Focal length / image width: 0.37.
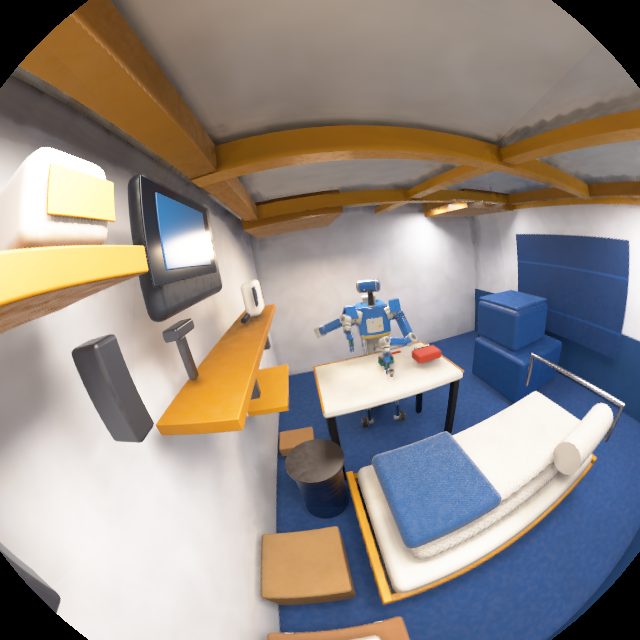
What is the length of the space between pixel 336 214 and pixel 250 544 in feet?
9.12

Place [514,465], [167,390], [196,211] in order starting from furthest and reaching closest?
[514,465]
[167,390]
[196,211]

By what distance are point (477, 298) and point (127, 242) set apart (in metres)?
4.84

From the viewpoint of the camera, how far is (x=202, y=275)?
0.67 m

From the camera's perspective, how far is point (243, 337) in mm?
1144

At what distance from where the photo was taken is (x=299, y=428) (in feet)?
8.27

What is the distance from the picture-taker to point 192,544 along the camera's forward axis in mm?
473

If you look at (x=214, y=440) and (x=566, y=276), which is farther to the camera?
(x=566, y=276)

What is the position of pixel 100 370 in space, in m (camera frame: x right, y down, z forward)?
(-0.319, 0.073, 0.236)

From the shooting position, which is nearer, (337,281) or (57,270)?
(57,270)

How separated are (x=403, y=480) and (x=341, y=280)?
2.94 meters

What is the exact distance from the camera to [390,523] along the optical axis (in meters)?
0.93

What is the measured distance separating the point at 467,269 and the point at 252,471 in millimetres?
4425

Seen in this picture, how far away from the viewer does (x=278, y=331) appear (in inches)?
142.51

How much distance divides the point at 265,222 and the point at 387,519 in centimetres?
254.7

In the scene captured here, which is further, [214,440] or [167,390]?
[214,440]

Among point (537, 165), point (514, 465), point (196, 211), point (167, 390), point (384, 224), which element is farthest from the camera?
point (384, 224)

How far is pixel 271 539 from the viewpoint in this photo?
3.190ft

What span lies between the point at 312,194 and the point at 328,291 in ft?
5.42

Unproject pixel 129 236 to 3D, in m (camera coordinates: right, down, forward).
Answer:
(-0.663, -0.291, 0.606)

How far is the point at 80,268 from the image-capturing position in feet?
0.46

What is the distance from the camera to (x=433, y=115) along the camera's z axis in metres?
0.74

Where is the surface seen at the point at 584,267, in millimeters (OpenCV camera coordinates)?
(3029, -601, 1445)
